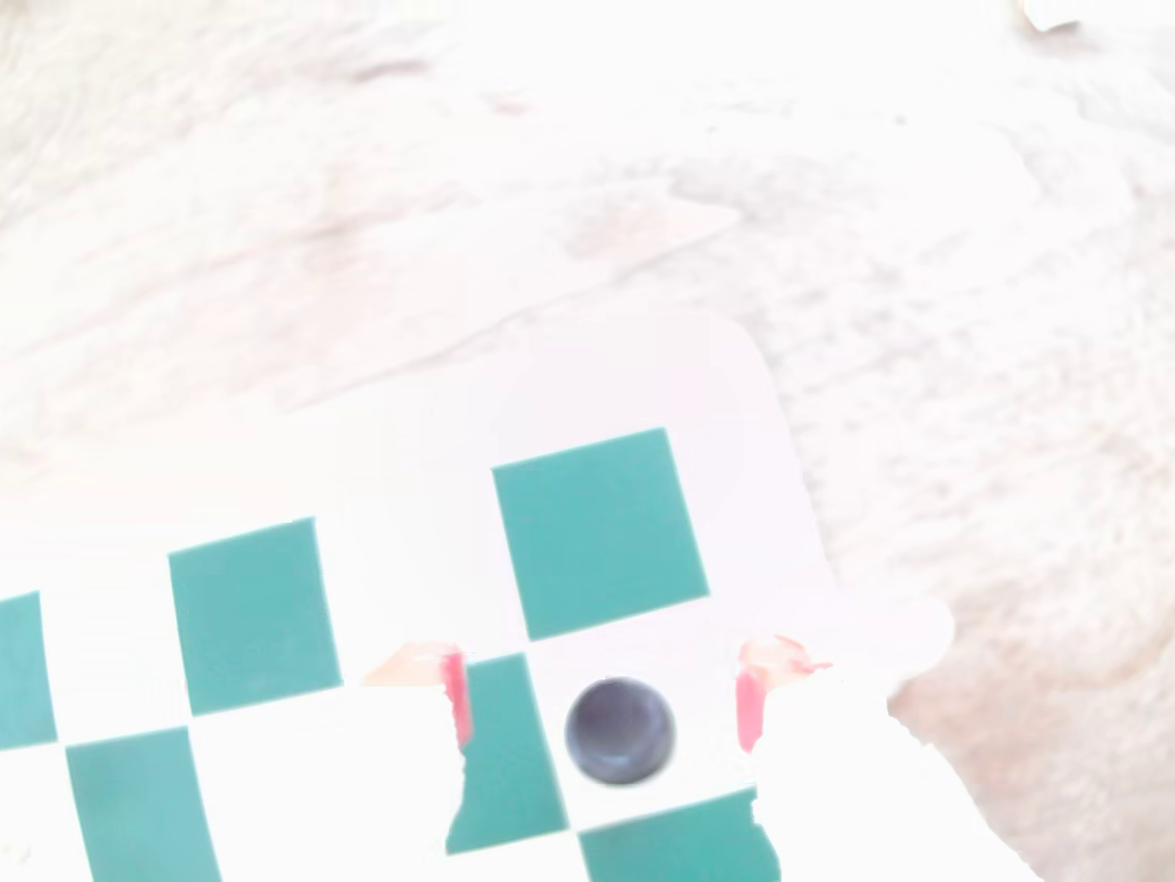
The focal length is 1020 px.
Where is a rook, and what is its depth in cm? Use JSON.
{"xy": [619, 731], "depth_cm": 17.2}
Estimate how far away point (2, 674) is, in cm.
18.9
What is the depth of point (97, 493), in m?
0.204
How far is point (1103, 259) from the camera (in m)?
0.222
